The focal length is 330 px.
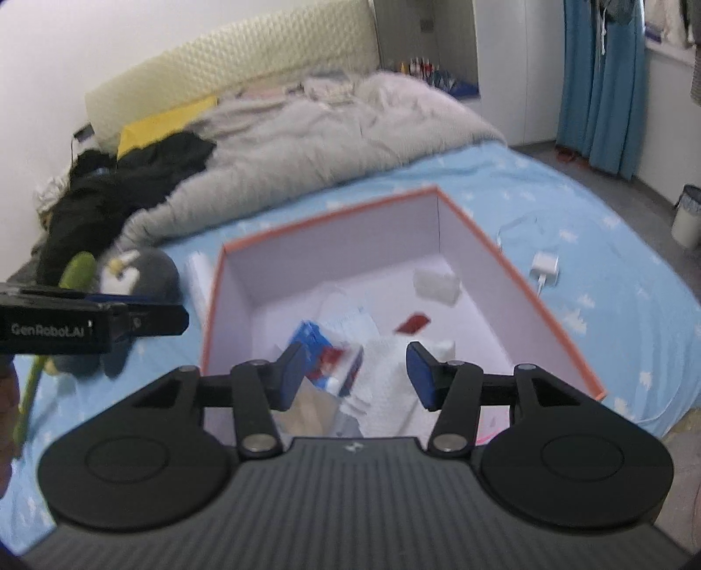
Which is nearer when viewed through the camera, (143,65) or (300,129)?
(300,129)

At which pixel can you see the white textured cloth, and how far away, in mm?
(386, 373), 230 mm

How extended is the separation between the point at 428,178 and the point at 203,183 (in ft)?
1.606

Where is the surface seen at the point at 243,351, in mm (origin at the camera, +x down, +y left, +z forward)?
(97, 138, 375)

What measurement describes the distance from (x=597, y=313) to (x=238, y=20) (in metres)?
2.044

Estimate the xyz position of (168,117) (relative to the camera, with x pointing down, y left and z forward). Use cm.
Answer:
(-86.2, 104.6, 144.7)

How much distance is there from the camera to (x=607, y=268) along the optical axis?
1.324 feet

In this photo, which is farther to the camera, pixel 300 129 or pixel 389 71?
pixel 389 71

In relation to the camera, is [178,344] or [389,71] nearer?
[178,344]

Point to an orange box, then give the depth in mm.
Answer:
(526, 285), 262 mm

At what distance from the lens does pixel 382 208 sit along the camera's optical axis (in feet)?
1.400

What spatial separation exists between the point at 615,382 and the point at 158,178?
953mm

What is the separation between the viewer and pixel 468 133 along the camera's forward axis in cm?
78.3

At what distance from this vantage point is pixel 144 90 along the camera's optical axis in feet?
4.503

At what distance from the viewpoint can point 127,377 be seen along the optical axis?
0.398m

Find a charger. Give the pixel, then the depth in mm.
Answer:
[546, 265], 408 mm

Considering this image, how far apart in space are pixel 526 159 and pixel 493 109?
3.920 feet

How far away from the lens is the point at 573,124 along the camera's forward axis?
1.658m

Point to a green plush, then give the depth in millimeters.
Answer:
(79, 272), 384 millimeters

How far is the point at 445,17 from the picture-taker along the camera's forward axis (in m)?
1.421

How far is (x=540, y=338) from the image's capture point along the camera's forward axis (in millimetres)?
250
